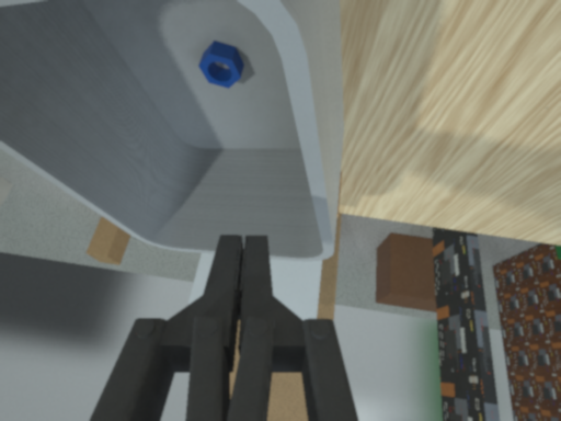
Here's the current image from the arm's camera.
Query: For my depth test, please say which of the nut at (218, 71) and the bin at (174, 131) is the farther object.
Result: the bin
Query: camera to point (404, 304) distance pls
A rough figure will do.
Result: approx. 2.18 m
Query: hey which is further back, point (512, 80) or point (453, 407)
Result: point (453, 407)
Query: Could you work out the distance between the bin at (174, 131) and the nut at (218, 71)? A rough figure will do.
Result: approx. 0.08 m
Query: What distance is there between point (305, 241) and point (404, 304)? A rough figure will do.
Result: approx. 2.22 m
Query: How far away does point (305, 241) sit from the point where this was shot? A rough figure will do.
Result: approx. 0.20 m
